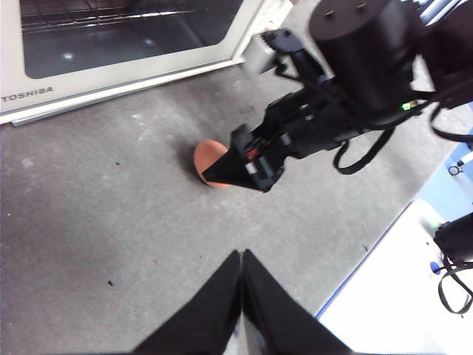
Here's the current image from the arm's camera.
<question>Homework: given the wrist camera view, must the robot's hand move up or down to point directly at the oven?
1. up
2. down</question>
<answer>1</answer>
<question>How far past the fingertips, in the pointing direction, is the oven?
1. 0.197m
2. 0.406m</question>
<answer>1</answer>
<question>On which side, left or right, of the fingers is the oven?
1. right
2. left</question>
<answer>2</answer>
